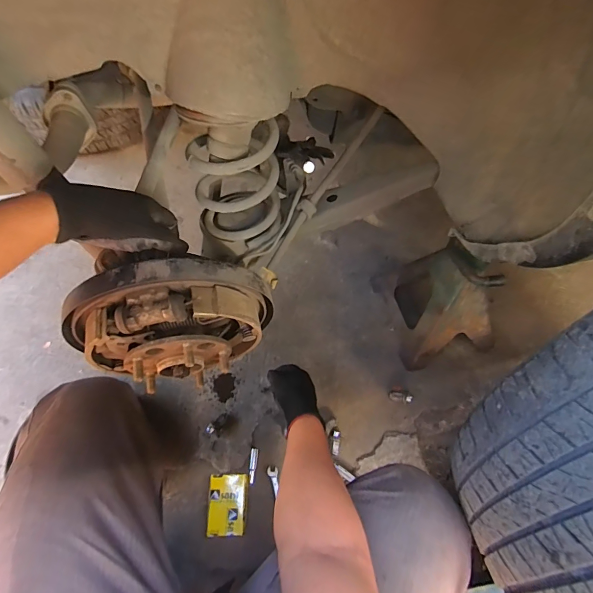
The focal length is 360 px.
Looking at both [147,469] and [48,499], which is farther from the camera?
[147,469]

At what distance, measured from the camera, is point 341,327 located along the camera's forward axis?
2.994 feet

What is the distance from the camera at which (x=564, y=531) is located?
0.27m

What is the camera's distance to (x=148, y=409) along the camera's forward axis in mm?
804

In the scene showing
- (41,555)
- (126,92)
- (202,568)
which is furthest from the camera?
(126,92)

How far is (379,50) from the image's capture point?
0.41 m

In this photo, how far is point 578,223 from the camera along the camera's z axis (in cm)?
29.6

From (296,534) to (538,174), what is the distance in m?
0.47

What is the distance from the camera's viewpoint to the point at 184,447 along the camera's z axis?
784 mm

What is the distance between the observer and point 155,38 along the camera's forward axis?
0.37 meters

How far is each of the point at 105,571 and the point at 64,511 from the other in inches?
3.27

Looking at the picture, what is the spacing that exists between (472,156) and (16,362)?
105.6 cm

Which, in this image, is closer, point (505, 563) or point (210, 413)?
point (505, 563)

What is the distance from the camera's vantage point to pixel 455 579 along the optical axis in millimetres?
395

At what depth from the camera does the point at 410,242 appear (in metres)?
1.05

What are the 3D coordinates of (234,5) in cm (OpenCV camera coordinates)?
(-5.8, -27.4, 34.1)

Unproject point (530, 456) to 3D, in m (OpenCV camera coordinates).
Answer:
(0.194, 0.132, 0.300)

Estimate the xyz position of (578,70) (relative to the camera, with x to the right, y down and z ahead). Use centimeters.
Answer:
(23.9, -19.2, 30.8)

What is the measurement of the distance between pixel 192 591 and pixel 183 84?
80.2 cm

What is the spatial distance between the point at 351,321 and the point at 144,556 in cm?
66.1

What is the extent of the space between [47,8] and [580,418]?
0.56 metres

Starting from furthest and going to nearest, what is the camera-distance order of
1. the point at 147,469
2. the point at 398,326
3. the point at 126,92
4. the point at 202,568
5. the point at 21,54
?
the point at 398,326 → the point at 126,92 → the point at 202,568 → the point at 147,469 → the point at 21,54
